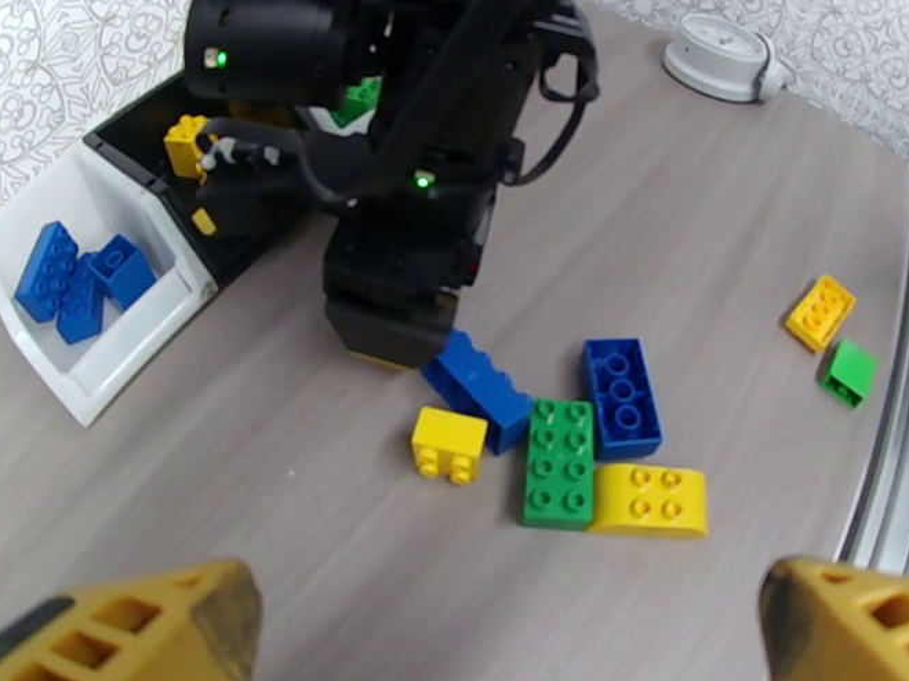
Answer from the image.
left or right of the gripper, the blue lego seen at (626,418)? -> Right.
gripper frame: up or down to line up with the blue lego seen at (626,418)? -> Down.
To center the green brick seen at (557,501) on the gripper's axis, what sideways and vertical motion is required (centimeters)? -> Right by 2.6 cm, down by 10.9 cm.
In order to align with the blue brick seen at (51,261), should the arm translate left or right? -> Left.
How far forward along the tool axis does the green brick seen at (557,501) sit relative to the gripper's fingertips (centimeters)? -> ~13.5 cm.
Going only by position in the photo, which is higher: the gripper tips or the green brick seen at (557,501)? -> The green brick seen at (557,501).
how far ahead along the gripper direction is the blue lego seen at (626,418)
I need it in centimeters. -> ~17.9 cm.
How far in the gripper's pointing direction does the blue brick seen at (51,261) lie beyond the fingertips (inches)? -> ~8.8 in.
